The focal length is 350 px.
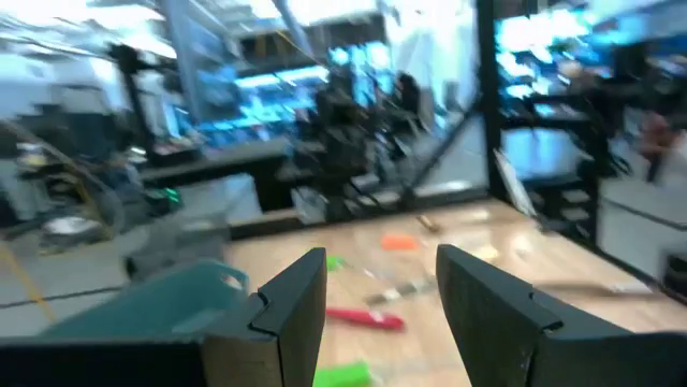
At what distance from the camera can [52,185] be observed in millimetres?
4082

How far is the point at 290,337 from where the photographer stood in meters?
0.064

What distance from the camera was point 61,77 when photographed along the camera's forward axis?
13.828 ft

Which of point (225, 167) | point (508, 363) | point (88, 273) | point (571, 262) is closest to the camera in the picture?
point (508, 363)

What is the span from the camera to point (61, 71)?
4216 mm

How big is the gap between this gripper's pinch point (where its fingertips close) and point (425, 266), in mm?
442

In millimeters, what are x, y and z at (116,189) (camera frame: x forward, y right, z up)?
(4262, -2842, 88)

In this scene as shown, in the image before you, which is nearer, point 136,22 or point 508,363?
point 508,363

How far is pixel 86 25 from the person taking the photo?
4124 mm

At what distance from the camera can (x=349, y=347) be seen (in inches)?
14.89

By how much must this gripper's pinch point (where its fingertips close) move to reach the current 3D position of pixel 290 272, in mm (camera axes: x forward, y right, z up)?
(-25, -24, 1)

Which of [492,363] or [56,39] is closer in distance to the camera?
[492,363]

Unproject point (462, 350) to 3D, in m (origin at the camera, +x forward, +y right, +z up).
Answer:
(0.088, 0.030, -0.039)

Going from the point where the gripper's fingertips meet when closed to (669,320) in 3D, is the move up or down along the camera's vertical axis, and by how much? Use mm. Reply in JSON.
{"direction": "down", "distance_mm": 101}

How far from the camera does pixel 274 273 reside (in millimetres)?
589

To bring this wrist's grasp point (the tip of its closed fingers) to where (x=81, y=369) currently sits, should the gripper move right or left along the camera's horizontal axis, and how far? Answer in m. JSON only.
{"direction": "left", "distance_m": 0.038}

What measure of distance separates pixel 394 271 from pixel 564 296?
222mm

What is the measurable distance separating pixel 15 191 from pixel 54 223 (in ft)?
2.238

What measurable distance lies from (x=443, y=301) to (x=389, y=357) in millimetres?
288

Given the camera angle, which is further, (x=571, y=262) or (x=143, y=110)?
(x=143, y=110)

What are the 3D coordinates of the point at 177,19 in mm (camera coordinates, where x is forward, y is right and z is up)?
(986, -483, 506)

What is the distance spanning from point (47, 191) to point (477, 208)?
5.066 metres

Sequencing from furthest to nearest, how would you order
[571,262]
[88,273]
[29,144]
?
[29,144] → [88,273] → [571,262]

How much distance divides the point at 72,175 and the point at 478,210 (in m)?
4.851

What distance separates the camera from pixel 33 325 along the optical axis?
232.4cm

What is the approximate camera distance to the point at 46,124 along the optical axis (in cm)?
395.8

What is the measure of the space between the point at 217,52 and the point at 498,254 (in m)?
1.265
